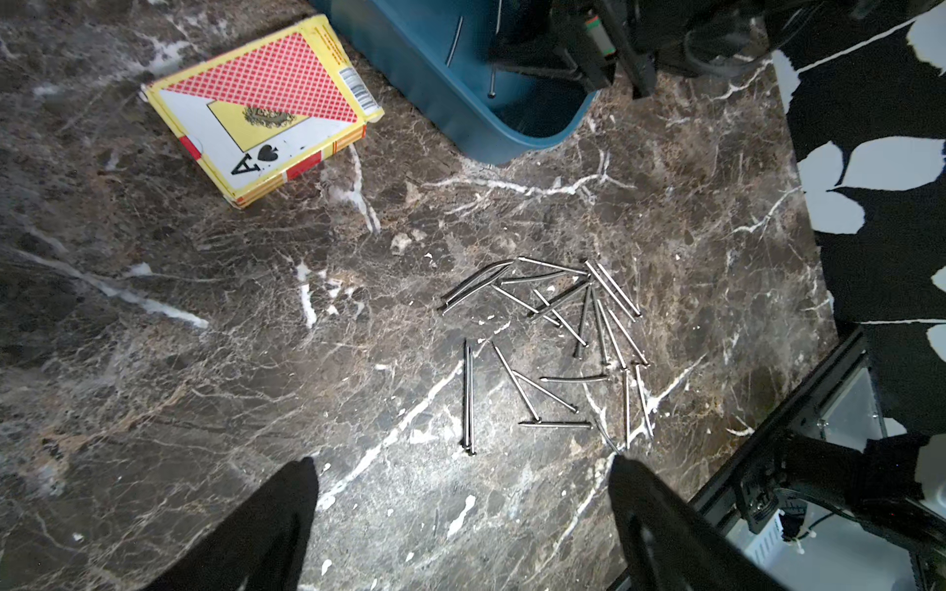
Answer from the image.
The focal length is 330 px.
- Is the nail located at <510, 374> sitting left or right of the fingertips?
= right
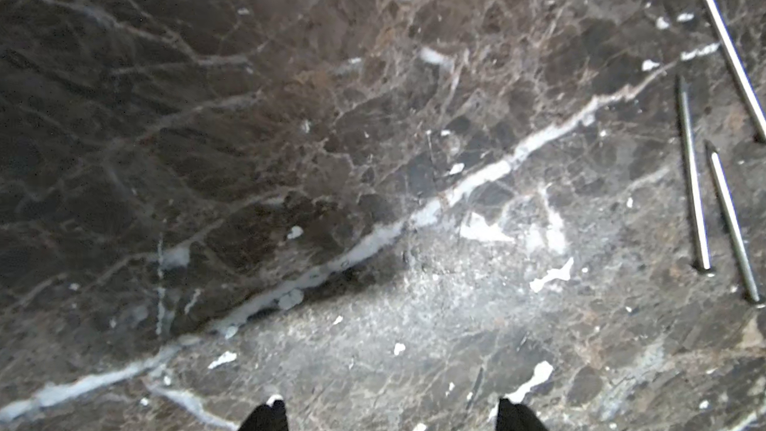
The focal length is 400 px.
- Is the nail located at <765, 135> sitting left or right of the fingertips?
= right
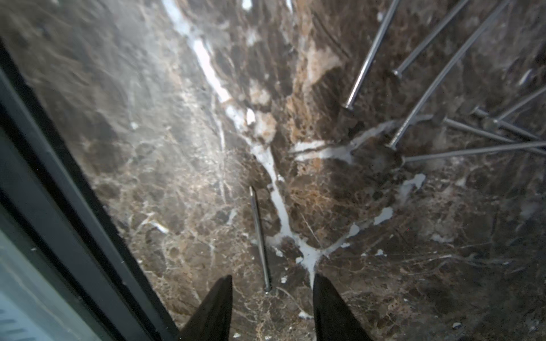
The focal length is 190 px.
- Is the nail located at <419, 107> sitting left or right of the fingertips?
= right
